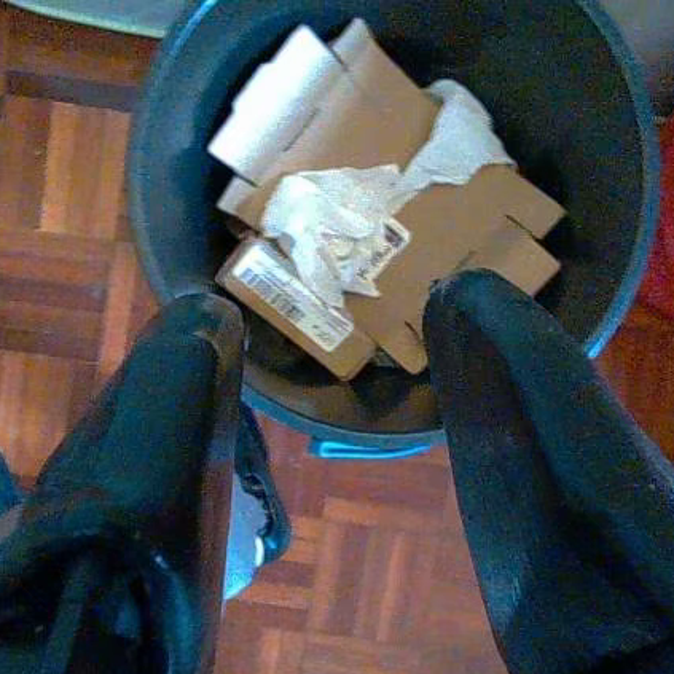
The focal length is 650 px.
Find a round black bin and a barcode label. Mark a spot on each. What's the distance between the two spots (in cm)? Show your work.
Round black bin: pixel (606, 155), depth ≈ 41.5 cm
Barcode label: pixel (325, 325), depth ≈ 51.7 cm
Gap in the image plane ≈ 20.7 cm
Depth gap = 51.7 - 41.5 = 10.2 cm
Straight-line distance = √(gap in the image plane² + depth gap²) = √(20.7² + 10.2²) = 23.1 cm
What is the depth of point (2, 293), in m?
0.665
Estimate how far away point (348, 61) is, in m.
0.470
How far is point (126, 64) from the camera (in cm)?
64.3
